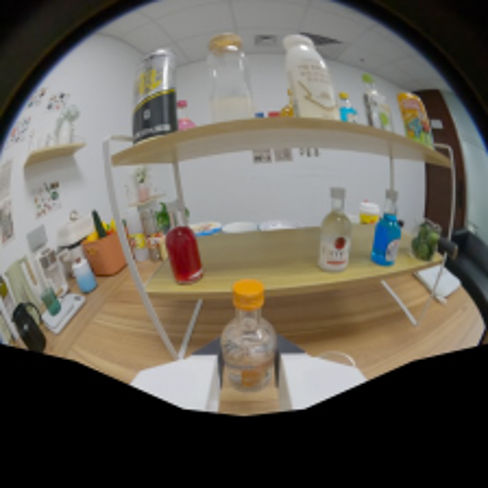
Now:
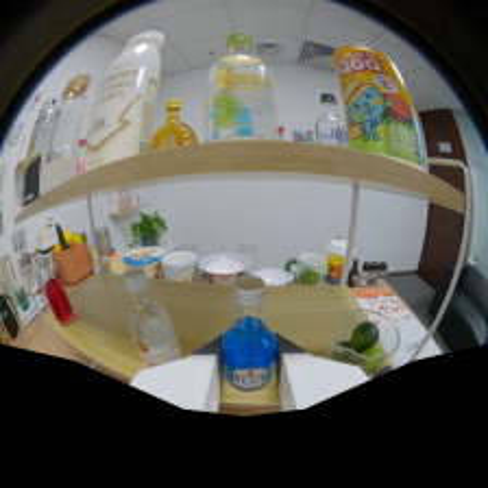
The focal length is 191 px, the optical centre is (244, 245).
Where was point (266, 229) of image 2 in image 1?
[280, 209]
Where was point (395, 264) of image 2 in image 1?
hidden
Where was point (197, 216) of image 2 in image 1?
[211, 202]
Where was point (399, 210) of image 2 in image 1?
[399, 183]
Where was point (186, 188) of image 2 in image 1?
[198, 176]
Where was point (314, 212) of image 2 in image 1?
[323, 189]
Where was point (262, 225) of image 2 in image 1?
[275, 205]
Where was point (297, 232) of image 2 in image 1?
[308, 208]
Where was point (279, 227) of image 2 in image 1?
[292, 206]
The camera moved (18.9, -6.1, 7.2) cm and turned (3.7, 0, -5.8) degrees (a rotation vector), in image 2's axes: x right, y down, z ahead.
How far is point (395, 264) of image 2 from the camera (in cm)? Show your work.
Same point in image 1: hidden, so can't triangulate
Depth: about 194.7 cm
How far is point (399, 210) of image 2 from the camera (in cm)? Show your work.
Same point in image 1: (399, 183)
Lens distortion: too large to triangulate
Depth: about 172.0 cm
